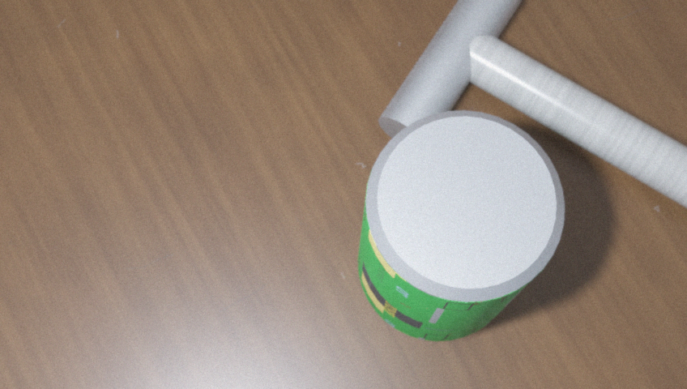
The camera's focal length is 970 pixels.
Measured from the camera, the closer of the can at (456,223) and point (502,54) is the can at (456,223).
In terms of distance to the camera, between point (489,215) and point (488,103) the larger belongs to point (488,103).
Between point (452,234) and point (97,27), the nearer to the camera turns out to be point (452,234).
